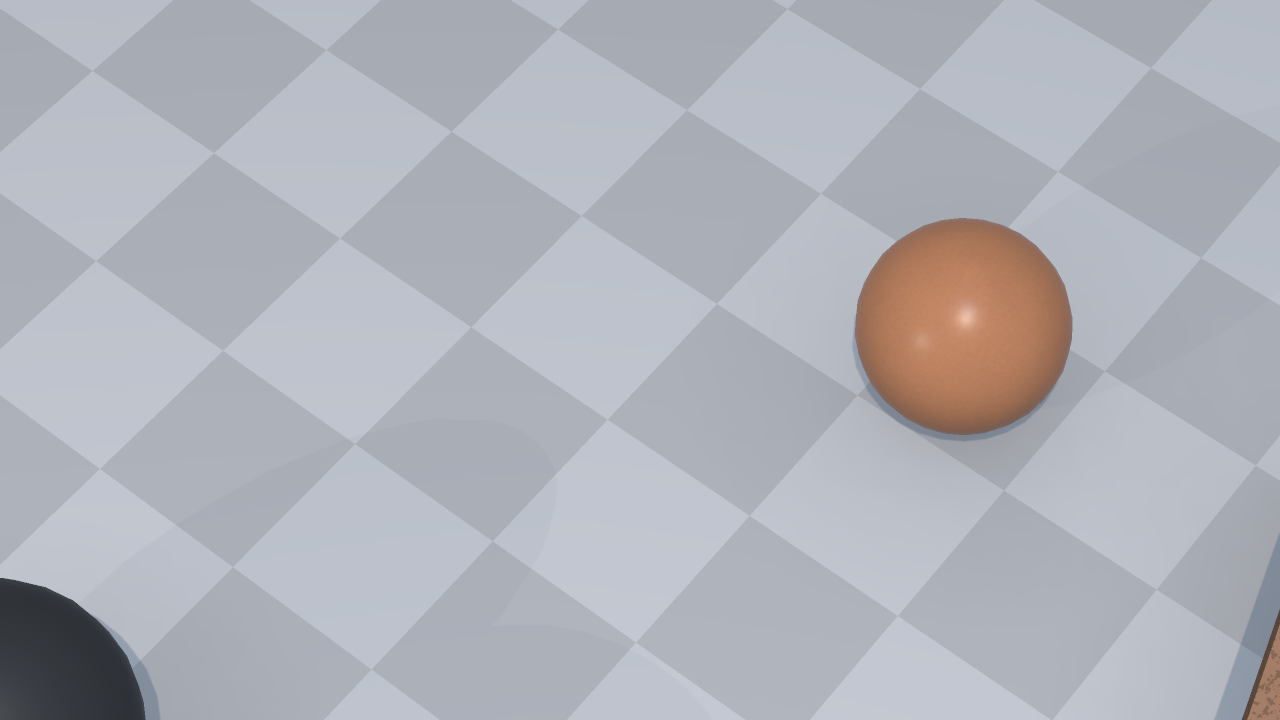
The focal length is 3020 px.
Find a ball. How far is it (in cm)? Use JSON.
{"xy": [963, 326], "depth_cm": 57.6}
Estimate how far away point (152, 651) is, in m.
0.582
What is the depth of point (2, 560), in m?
0.593
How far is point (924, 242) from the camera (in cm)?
58.6
